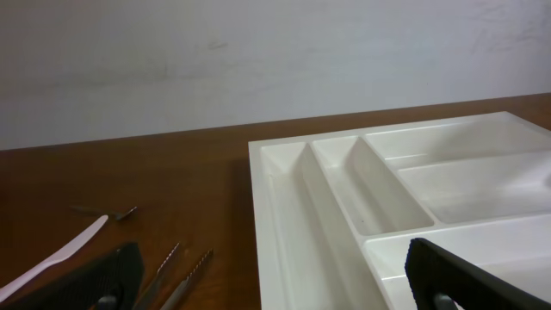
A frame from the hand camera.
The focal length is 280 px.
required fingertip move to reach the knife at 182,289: 93 mm left / 169 mm down / 118 mm forward
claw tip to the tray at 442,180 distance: 347 mm
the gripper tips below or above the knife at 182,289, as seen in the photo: above
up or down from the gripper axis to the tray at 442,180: down
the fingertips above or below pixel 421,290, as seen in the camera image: above
